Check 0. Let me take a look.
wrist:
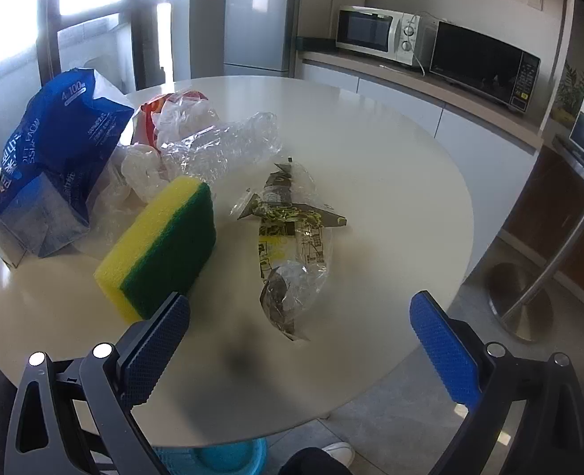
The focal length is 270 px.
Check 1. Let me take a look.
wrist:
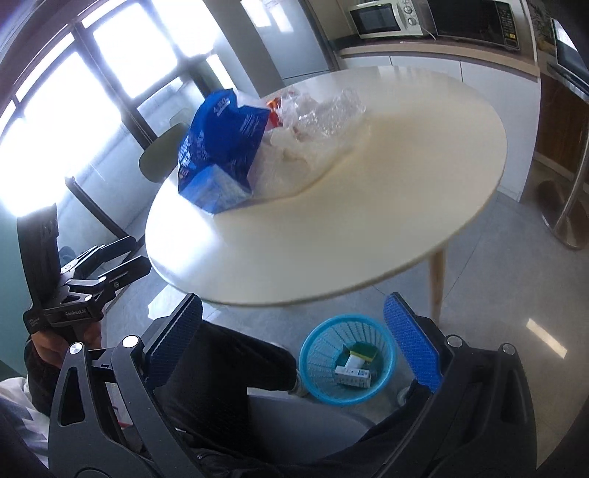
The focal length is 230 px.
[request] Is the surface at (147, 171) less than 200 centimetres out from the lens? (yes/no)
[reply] yes
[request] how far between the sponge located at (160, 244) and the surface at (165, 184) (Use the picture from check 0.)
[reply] approximately 10.6 centimetres
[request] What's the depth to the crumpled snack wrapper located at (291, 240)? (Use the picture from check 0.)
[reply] approximately 20.2 centimetres
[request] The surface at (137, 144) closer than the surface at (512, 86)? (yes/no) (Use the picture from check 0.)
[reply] yes
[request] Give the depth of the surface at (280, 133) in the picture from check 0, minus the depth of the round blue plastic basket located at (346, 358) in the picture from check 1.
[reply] -38.3 centimetres
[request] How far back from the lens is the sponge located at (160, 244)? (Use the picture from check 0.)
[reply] approximately 12.6 centimetres
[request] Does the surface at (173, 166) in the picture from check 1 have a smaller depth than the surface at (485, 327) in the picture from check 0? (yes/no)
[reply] no
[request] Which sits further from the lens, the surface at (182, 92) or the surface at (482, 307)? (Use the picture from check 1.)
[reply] the surface at (182, 92)
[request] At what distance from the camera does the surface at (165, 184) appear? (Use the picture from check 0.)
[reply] approximately 21.1 centimetres
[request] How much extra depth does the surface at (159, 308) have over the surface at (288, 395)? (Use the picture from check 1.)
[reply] approximately 63.6 centimetres
